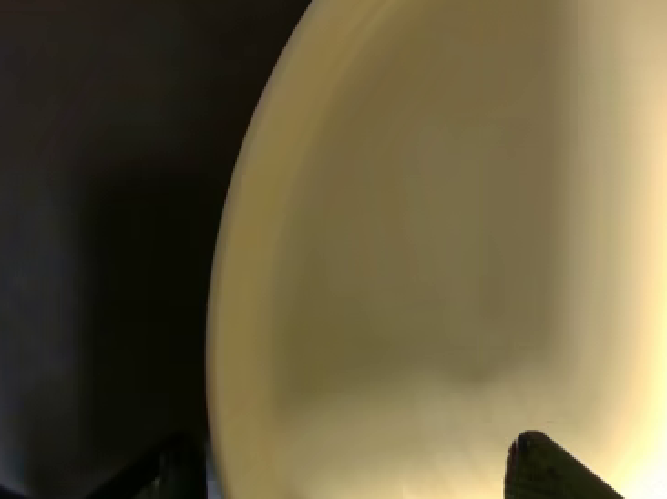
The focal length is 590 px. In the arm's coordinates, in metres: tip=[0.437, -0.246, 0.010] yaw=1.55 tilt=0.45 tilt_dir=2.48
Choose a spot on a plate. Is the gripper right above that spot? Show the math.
Plate: at (584, 201)
Where the gripper would land: (330, 443)
Gap right in the picture ≈ 0.048 m
Gap up in the picture ≈ 0.043 m
Picture right, in the arm's axes = (cos(yaw), sin(yaw)) = (cos(1.55), sin(1.55)) = (0.021, 1.000)
Picture up, in the arm's axes = (-sin(yaw), cos(yaw)) = (-1.000, 0.021)
Move = gap right × picture right + gap up × picture up = 0.048 × (0.021, 1.000) + 0.043 × (-1.000, 0.021) = (-0.042, 0.049) m
Goal = tip + move = (0.437, -0.246) + (-0.042, 0.049) = (0.395, -0.197) m
Distance to move = √((-0.042)² + 0.049²) = 0.065 m
Lined up (within 0.02 m)? 0.065 ≥ 0.02, so no
